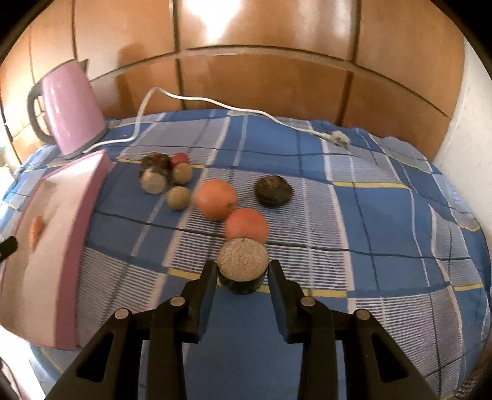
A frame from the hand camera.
The width across the dark round fruit seen at 274,191 works out to 4.3 cm.
The distance from the plug seen at 338,138 to the small red fruit seen at 180,158 is 26.6 cm.
Out of the plug and the small red fruit seen at 180,158, closest to the camera is the small red fruit.
